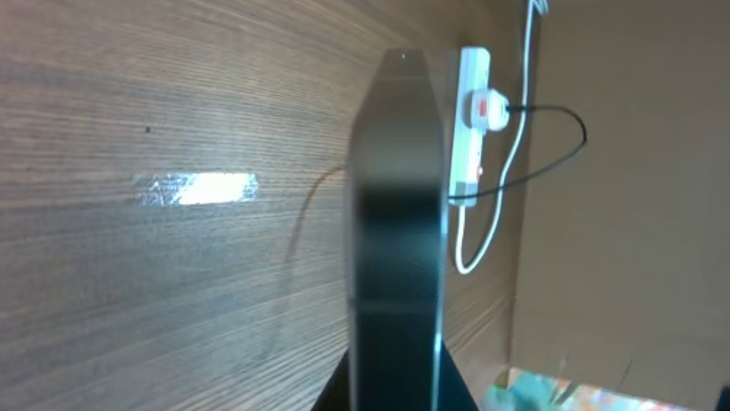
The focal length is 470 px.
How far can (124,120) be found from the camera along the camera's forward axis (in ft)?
0.800

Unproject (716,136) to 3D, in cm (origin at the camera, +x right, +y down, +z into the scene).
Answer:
(60.8, -12.0, 76.7)

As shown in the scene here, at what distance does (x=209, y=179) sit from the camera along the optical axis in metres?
0.291

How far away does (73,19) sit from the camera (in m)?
0.219

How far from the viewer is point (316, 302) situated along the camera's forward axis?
39.5cm

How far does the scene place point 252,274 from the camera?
13.00 inches

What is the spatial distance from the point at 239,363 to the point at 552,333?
2.536 feet

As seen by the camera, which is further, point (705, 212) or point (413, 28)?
point (705, 212)

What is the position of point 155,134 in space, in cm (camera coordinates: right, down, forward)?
(-11.1, -3.8, 25.8)

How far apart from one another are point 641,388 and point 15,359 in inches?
37.90

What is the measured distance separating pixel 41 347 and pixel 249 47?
197mm

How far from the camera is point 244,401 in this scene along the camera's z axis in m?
0.337

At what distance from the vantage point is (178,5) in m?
0.260

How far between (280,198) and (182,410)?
146 mm

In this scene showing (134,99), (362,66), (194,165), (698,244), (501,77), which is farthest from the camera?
(698,244)

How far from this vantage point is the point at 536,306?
94.5 cm

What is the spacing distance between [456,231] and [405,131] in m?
0.605

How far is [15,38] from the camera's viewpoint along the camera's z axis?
20.2 centimetres

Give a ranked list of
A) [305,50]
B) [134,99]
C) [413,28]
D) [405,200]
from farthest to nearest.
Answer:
[413,28], [305,50], [134,99], [405,200]

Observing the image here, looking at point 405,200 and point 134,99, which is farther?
point 134,99

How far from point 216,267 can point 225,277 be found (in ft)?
0.034

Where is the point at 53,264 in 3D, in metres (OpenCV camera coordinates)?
(-0.141, 0.027, 0.224)

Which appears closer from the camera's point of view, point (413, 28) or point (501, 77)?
point (413, 28)
